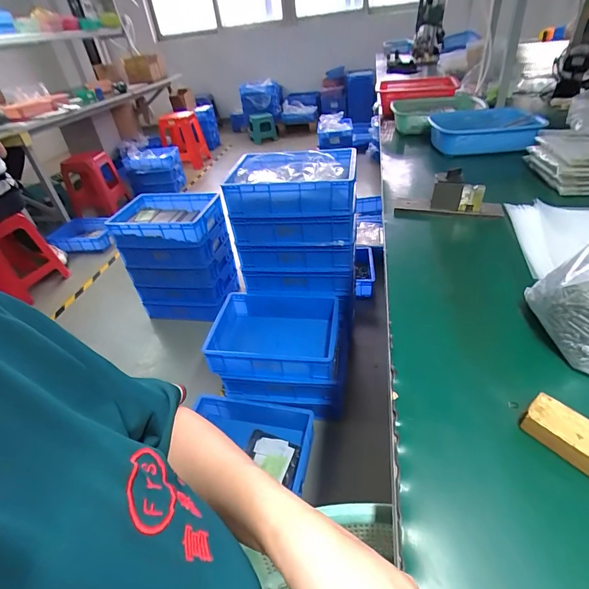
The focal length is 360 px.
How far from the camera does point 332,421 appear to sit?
1.200 metres

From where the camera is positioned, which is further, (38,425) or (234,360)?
(234,360)

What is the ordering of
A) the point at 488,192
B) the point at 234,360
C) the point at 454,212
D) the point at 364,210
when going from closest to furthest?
the point at 454,212
the point at 488,192
the point at 234,360
the point at 364,210

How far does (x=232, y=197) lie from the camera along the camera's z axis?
1101mm

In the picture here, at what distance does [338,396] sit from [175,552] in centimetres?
98.0

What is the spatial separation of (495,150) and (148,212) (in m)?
1.334

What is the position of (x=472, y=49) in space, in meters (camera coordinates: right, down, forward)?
(0.631, -0.871, 1.266)

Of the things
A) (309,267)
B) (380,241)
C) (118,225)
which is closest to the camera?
(309,267)

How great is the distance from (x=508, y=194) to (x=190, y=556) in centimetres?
107.5

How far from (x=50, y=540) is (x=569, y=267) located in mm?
527

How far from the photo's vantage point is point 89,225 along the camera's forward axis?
2.420 meters

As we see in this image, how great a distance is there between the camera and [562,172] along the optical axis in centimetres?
73.5

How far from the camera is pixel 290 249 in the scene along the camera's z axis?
1179mm

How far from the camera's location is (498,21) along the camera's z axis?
1166mm

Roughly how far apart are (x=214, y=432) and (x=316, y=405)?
88.6cm

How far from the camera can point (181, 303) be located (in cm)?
162.8

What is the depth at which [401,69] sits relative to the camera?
6.932 ft

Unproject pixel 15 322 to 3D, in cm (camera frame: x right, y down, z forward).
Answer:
(-15.5, 1.6, 19.8)

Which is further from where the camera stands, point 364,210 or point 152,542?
point 364,210

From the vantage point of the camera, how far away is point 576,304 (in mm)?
398

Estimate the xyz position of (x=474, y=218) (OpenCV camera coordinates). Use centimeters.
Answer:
(36.0, -15.2, 71.2)

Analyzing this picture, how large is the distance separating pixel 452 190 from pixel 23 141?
7.771ft

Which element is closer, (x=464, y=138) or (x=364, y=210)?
(x=464, y=138)
